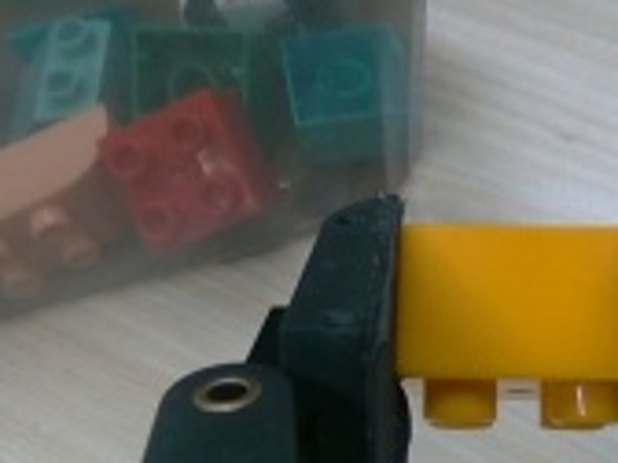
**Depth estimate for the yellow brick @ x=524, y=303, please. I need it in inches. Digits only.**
3.6

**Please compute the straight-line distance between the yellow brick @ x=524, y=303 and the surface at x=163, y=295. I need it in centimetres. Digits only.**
15.3

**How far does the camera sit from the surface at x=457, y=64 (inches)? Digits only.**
9.6

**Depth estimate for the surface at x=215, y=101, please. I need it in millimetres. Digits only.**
154

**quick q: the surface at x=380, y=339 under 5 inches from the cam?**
Yes

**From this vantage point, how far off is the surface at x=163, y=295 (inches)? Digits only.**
9.1

